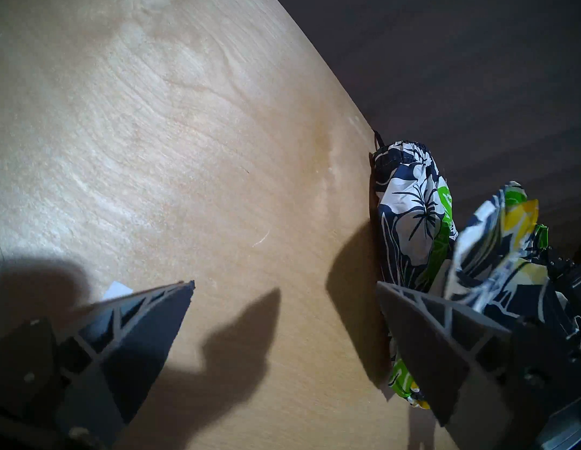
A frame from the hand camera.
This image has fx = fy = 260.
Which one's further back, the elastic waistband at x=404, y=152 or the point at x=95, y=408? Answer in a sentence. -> Comparing the elastic waistband at x=404, y=152 with the point at x=95, y=408, the object at greater depth is the elastic waistband at x=404, y=152.
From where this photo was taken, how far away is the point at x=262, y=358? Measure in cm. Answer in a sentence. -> The point at x=262, y=358 appears at a camera distance of 15.8 centimeters.
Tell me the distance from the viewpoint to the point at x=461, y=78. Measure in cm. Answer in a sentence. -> Seen from the camera, the point at x=461, y=78 lies at a depth of 73.0 centimeters.
